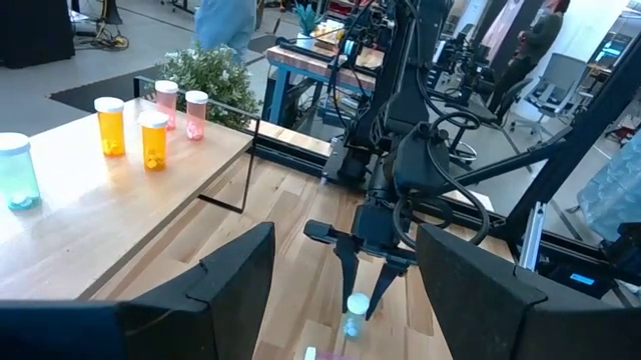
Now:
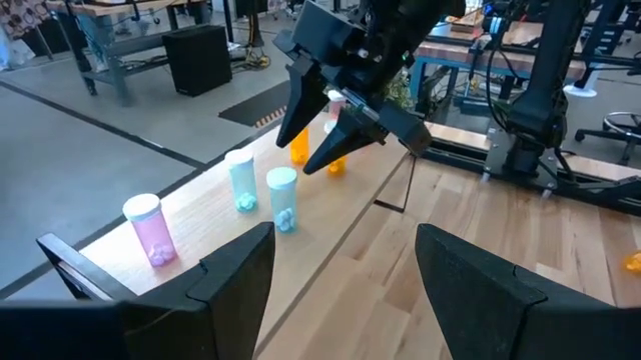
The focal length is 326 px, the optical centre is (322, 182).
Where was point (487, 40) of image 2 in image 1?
[343, 59]
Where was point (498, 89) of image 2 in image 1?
[355, 105]
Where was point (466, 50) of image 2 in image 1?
[325, 65]
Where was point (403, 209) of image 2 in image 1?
[241, 210]
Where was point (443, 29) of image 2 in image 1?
[308, 42]
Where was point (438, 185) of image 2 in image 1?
[280, 187]
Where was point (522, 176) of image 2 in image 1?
[353, 181]
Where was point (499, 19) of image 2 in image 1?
[352, 42]
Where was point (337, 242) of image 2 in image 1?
[136, 242]
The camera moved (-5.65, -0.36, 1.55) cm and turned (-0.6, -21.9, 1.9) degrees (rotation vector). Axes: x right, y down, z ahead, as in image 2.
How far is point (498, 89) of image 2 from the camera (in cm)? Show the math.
Match in image 1: (355, 105)
Lens distortion: small
With the camera's turn undone = (355, 105) rotated by (0.6, 21.9, -1.9) degrees = (490, 88)
Parallax in x = 490 − 498 = -8 px, too small to triangulate
Depth ≈ 264.9 cm
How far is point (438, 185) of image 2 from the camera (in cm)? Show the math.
Match in image 1: (280, 187)
Lens distortion: small
With the camera's turn undone = (280, 187) rotated by (0.6, 21.9, -1.9) degrees = (407, 183)
Parallax in x = 407 − 438 = -31 px
Pixels from centre = 407 − 322 = 85 px
Depth = (focal length × move right − pixels from centre × move ahead) ÷ parallax = (326 × (-5.65) − 85 × 1.55) ÷ (-31) = (-1841.9 − 131.75) ÷ (-31) = -1973.65 ÷ (-31) = 63.7 cm
